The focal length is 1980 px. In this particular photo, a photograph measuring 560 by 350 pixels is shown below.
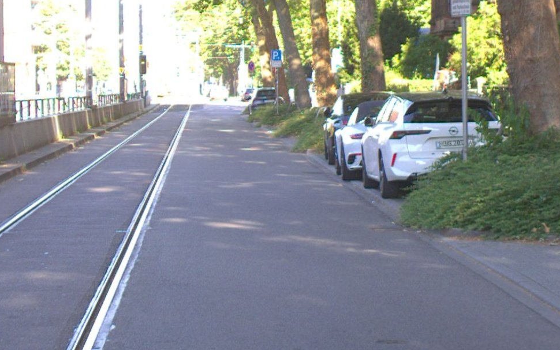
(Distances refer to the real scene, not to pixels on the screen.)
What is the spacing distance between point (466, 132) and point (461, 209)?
5.31m

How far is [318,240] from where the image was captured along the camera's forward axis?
63.1 ft

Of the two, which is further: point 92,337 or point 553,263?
point 553,263

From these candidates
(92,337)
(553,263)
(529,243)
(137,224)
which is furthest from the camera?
(137,224)

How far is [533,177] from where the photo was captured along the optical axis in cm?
2061

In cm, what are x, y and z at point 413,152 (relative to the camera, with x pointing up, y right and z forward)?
(29, 177, 2621)

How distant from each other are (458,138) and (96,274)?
11160mm

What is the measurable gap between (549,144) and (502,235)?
140 inches

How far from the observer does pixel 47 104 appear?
147ft

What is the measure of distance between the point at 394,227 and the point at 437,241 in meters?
1.68

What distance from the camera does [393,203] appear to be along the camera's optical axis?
2576 centimetres

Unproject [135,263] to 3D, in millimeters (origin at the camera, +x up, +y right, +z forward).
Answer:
(-750, -1239, 16999)

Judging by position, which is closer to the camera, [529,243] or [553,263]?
[553,263]

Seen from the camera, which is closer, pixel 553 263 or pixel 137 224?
pixel 553 263

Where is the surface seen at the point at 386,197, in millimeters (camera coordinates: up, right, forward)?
(-295, 1431, 26676)

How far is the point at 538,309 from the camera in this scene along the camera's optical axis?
44.6 feet

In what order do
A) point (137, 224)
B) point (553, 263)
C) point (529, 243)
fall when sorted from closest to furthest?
point (553, 263) → point (529, 243) → point (137, 224)

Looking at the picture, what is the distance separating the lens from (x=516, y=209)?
64.9 feet

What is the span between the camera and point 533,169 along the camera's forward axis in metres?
20.4

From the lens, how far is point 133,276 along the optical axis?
1583cm

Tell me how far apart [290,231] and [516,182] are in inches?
94.1

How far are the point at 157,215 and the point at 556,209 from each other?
217 inches

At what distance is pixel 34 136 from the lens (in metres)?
39.8
